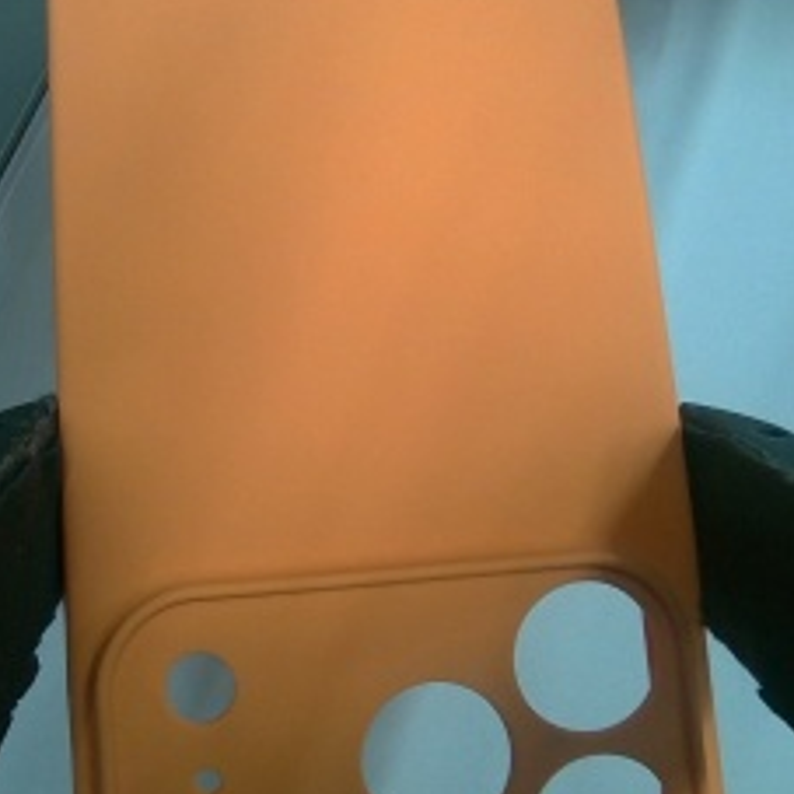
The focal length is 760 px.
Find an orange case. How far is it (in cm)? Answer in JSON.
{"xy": [372, 442], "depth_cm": 8.3}
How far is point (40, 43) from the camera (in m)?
0.163
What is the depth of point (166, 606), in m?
0.079
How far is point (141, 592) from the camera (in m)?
0.080
